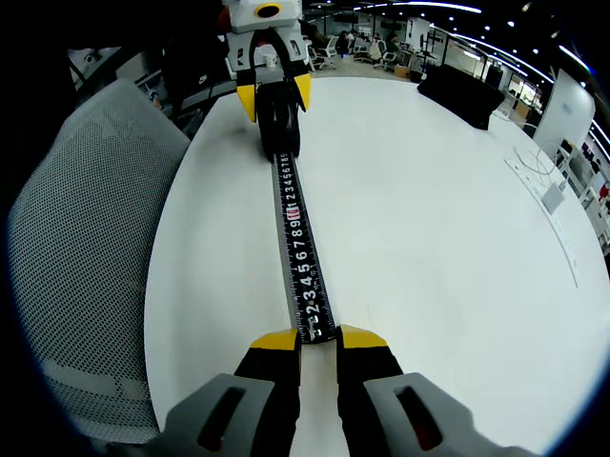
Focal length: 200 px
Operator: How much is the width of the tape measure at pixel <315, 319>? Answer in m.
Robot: Approximately 0.025 meters.
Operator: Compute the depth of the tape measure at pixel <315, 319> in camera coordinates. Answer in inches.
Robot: Its depth is about 4.8 inches.
